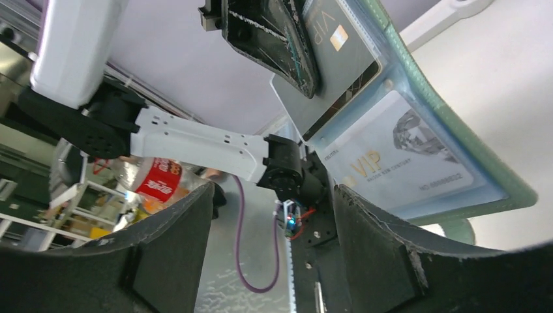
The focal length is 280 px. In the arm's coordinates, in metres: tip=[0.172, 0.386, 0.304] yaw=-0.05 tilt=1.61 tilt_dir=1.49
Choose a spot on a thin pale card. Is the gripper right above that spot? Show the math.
Thin pale card: pixel (388, 156)
Going straight down, the gripper lands at: (458, 302)
Offset right in the image ≈ 0.055 m (as if seen from straight overhead; perspective puts the point's pixel left of the landing spot)
Offset up in the image ≈ 0.011 m
Image right, in the arm's axes = (cos(yaw), sin(yaw)) = (cos(-0.05), sin(-0.05)) = (0.999, -0.050)
Image up, in the arm's axes = (-sin(yaw), cos(yaw)) = (0.050, 0.999)
Move = offset right × image right + offset up × image up = 0.055 × (0.999, -0.050) + 0.011 × (0.050, 0.999) = (0.055, 0.008) m
New position = tip + move = (0.172, 0.386) + (0.055, 0.008) = (0.227, 0.394) m
Distance to move = √(0.055² + 0.008²) = 0.056 m
Lined up (within 0.02 m)? 0.056 ≥ 0.02, so no
